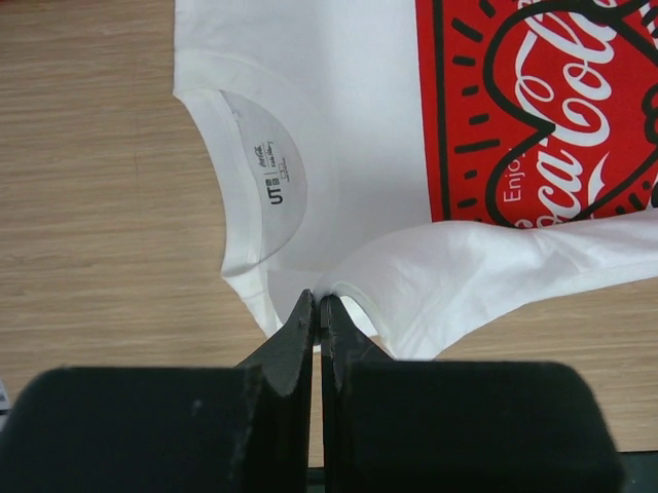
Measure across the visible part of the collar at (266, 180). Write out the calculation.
True size: about 9.0 cm
Endpoints: (222, 192), (334, 163)
Size in pixels = sqrt((334 - 222)^2 + (192 - 163)^2) = 116 px
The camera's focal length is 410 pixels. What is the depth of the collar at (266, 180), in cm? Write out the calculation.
Distance = focal length * true size / size in pixels = 410 * 9.0 / 116 = 31.8 cm
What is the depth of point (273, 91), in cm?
29.1
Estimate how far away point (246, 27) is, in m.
0.276
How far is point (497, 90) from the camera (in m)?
0.289
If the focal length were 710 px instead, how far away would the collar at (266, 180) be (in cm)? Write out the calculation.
Distance = focal length * true size / size in pixels = 710 * 9.0 / 116 = 55.1 cm
